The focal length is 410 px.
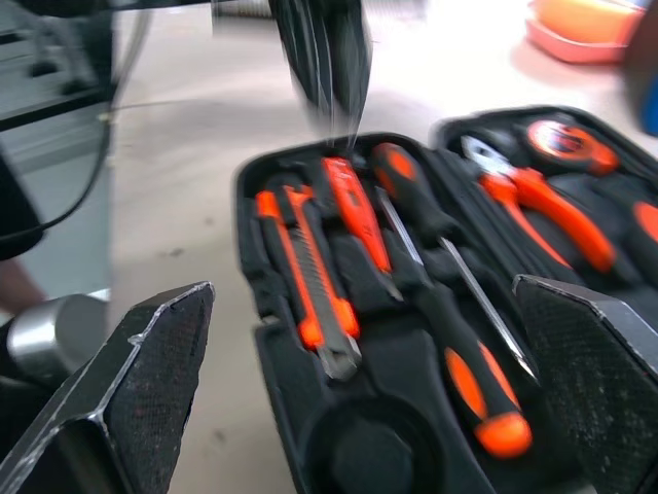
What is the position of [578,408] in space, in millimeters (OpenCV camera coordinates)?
(47, 30, 74)

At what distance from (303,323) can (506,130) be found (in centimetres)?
21.2

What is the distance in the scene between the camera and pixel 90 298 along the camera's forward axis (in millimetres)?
385

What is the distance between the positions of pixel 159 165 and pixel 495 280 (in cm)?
26.3

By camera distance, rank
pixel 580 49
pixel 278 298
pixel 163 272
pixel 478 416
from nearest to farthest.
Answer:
pixel 478 416, pixel 278 298, pixel 163 272, pixel 580 49

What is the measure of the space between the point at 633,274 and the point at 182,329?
8.92 inches

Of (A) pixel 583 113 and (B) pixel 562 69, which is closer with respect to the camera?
(A) pixel 583 113

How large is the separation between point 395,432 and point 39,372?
1.043 ft

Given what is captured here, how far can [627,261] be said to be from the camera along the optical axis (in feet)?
0.693

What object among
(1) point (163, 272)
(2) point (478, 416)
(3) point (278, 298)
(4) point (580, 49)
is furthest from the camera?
(4) point (580, 49)

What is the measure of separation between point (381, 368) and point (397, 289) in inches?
1.80

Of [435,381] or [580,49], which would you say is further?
[580,49]

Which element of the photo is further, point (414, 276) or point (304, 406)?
point (414, 276)

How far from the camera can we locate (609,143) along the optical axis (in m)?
0.284

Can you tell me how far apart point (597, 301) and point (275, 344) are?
0.148 meters

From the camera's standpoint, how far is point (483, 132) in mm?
298

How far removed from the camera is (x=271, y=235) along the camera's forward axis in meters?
0.245

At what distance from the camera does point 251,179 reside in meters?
0.279

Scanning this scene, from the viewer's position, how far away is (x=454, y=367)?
0.608 feet

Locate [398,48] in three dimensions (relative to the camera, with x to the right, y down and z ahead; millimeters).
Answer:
(83, -218, 444)

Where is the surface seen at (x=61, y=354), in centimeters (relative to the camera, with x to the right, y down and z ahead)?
(-22.3, 9.2, 34.3)

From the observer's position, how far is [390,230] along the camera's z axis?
0.807 ft

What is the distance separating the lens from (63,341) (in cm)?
34.8
